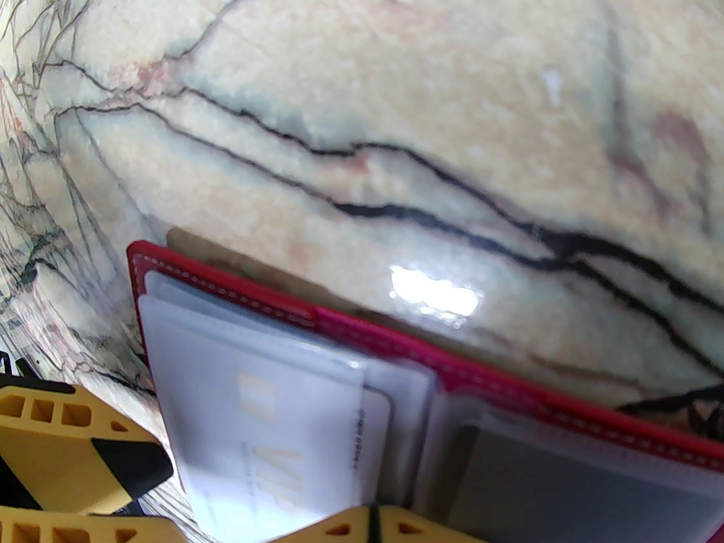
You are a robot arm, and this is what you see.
> If someone wrongly assumed the pale grey-blue credit card located at <262, 435> and the grey card located at <576, 495> were equally far from the camera, would they underestimate or overestimate how big the pale grey-blue credit card located at <262, 435> is compared with the grey card located at <576, 495>?
underestimate
> To shift a digital zoom from framing the pale grey-blue credit card located at <262, 435> to framing the grey card located at <576, 495>, which horizontal direction must the view pan in the image, left or right?
right
> If both were identical tools, which would look smaller to this wrist camera, the pale grey-blue credit card located at <262, 435> or the grey card located at <576, 495>?
the pale grey-blue credit card
> Is it wrong to say that the pale grey-blue credit card located at <262, 435> sits left of the grey card located at <576, 495> from the camera's point of view?
no
